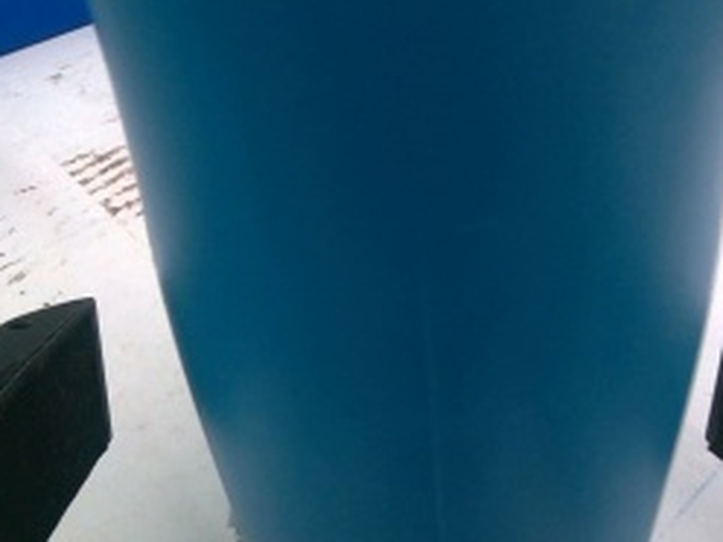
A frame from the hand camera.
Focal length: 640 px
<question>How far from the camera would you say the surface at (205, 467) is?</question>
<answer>Roughly 14.6 cm from the viewpoint.</answer>
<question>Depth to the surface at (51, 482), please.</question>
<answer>Somewhere near 7.3 cm.</answer>
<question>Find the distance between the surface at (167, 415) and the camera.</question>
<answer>16.0 cm from the camera.</answer>
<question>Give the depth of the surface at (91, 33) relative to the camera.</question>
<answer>Maybe 41.8 cm.</answer>
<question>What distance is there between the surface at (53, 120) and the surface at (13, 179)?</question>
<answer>Close to 5.7 cm.</answer>
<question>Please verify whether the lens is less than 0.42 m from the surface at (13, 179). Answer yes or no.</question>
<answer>yes</answer>
